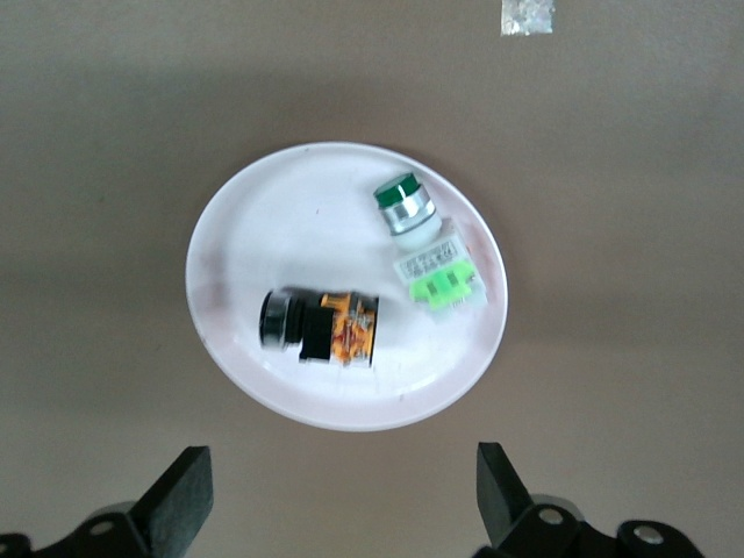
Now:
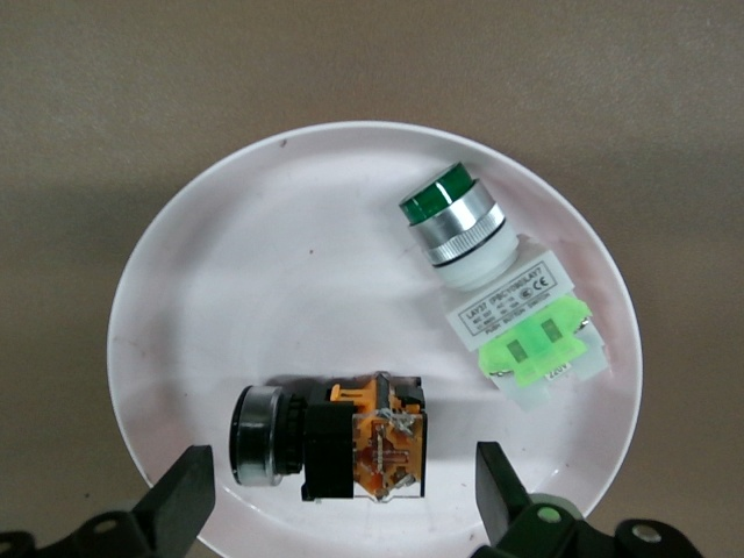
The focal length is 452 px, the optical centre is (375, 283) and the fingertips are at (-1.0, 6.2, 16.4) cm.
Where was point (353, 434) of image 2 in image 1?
[333, 326]
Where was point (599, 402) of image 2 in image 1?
[483, 323]
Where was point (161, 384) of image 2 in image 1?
[214, 283]
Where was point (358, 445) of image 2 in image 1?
[335, 333]
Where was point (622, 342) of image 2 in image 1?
[498, 290]
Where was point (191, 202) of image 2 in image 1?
[245, 177]
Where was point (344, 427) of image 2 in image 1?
[327, 322]
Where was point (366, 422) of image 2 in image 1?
[341, 320]
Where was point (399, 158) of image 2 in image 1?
[377, 162]
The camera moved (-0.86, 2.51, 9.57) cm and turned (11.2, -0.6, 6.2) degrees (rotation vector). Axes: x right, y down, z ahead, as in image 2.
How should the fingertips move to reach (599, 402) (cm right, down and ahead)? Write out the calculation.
Match in image 1: (483, 323)
Lens distortion: small
Corrected for the turn = (483, 323) rotated by (-11.2, 0.6, -6.2) degrees = (501, 402)
Parallax in x = 501 - 599 = -98 px
Pixels from centre = 501 - 375 = 126 px
Depth = (focal length · move right - pixels from centre · move ahead) / parallax = (452 · (-0.86) - 126 · 9.57) / (-98) = (-388.72 - 1205.82) / (-98) = -1594.54 / (-98) = 16.3 cm
Right of the camera = (x - centre x) · depth / focal length = (599 - 375) · 16.3 / 452 = 8.1 cm
Down from the camera = (y - centre y) · depth / focal length = (402 - 283) · 16.3 / 452 = 4.3 cm
Offset = (right, down, depth) - fingertips = (8.1, 4.3, 16.3) - (-1.0, 6.2, 16.4) = (9.1, -1.9, -0.1) cm
If I closed now, would that point be between the fingertips? no
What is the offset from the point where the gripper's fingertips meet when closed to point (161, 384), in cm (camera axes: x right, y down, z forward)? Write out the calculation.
Match in image 1: (214, 283)
Lens distortion: small
Corrected for the turn = (214, 283) rotated by (-11.2, 0.6, -6.2) degrees = (221, 390)
Parallax in x = 221 - 161 = 60 px
Pixels from centre = 221 - 375 = -154 px
Depth = (focal length · move right - pixels from centre · move ahead) / parallax = (452 · (-0.86) - (-154) · 9.57) / 60 = (-388.72 - (-1473.78)) / 60 = 1085.06 / 60 = 18.1 cm
Right of the camera = (x - centre x) · depth / focal length = (161 - 375) · 18.1 / 452 = -8.6 cm
Down from the camera = (y - centre y) · depth / focal length = (384 - 283) · 18.1 / 452 = 4.0 cm
Offset = (right, down, depth) - fingertips = (-8.6, 4.0, 18.1) - (-1.0, 6.2, 16.4) = (-7.6, -2.2, 1.7) cm
If I closed now, would that point be between the fingertips? no
